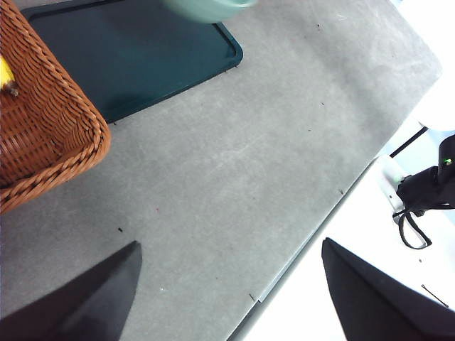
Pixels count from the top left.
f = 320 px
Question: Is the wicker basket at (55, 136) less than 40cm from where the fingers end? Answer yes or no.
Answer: yes

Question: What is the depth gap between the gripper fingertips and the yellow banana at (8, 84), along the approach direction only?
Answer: about 19.1cm

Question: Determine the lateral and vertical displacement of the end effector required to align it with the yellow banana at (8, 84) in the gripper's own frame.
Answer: left 20.0cm / up 4.2cm

